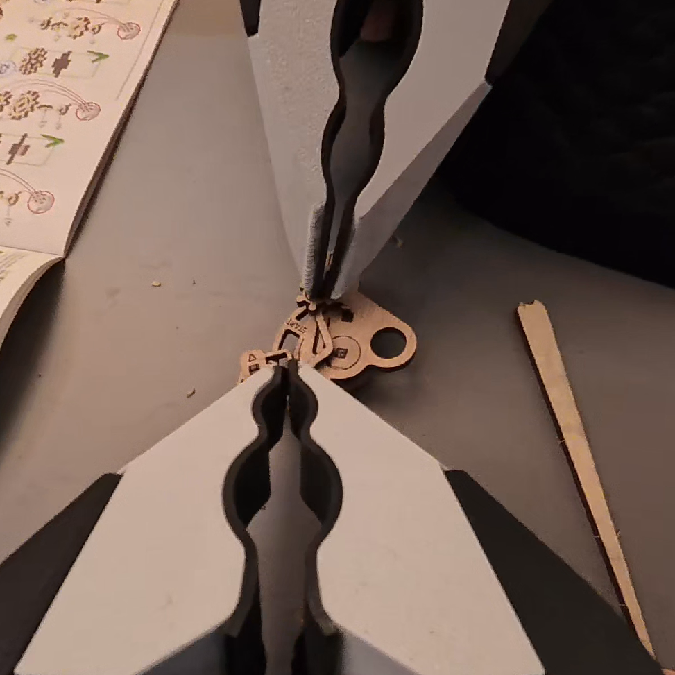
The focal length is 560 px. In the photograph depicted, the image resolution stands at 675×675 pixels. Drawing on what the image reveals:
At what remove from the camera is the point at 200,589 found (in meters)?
0.07

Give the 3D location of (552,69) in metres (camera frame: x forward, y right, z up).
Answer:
(0.210, 0.070, 0.086)

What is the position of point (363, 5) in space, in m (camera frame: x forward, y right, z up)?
(0.182, 0.006, 0.094)

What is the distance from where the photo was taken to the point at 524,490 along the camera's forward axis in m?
0.16

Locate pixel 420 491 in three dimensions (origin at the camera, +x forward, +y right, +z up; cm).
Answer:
(9.0, 1.3, -2.6)

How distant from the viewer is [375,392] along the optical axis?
173mm

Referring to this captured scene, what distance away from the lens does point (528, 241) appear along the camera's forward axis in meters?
0.20

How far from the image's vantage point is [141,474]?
91mm

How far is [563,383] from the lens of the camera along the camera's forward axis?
170 millimetres

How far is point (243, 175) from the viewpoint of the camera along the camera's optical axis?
215mm

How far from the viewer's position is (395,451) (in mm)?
100

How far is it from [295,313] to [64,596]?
11.3 centimetres

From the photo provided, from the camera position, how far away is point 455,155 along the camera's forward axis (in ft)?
0.67
